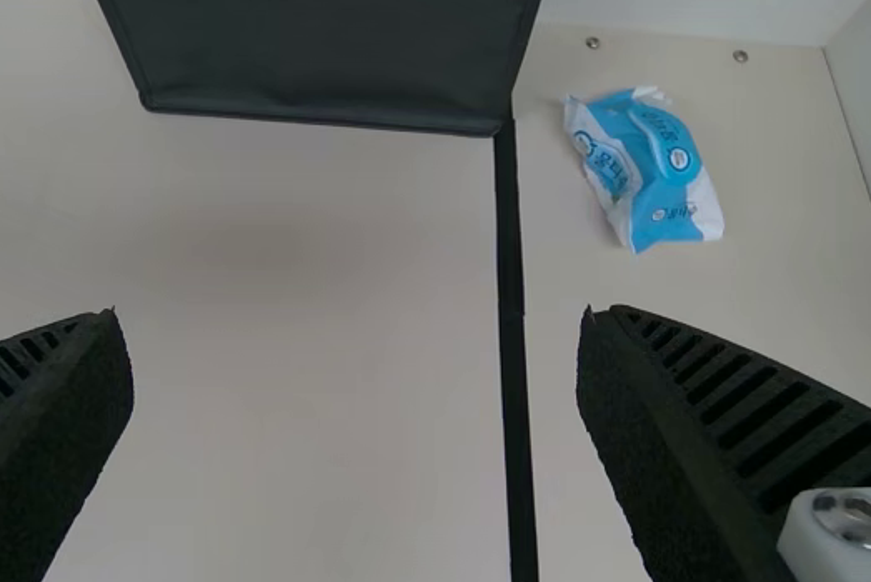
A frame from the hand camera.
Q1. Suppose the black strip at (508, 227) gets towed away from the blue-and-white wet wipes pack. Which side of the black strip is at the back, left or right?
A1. Right

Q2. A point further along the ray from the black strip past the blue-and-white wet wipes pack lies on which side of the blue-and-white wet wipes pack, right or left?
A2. Right

